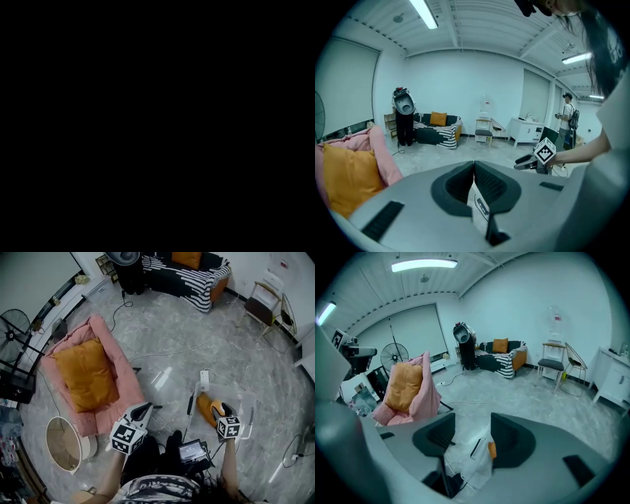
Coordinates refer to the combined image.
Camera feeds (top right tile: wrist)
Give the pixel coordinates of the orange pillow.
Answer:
(344, 176)

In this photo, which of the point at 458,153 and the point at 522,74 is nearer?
the point at 458,153

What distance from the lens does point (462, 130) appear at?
2.256 m

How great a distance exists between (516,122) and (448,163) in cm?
197.7

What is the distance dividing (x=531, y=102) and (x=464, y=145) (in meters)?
2.510

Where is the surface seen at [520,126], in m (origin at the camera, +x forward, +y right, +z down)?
(1.759, 1.248, 0.062)

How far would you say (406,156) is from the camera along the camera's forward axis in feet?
3.530

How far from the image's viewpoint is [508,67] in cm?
177.0

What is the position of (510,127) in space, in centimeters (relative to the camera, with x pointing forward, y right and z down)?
(218.6, 119.9, 8.9)

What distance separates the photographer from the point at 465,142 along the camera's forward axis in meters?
1.953

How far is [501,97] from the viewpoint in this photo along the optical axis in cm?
198.8

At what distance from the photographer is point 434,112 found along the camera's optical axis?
200.6 cm

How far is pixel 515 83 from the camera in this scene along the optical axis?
1.883 m

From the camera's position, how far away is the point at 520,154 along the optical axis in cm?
153.1

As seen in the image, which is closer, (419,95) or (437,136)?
(437,136)

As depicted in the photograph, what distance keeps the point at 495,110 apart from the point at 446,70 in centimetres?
187.5

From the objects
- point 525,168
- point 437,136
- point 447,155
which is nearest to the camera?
point 525,168

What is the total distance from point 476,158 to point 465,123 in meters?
1.119
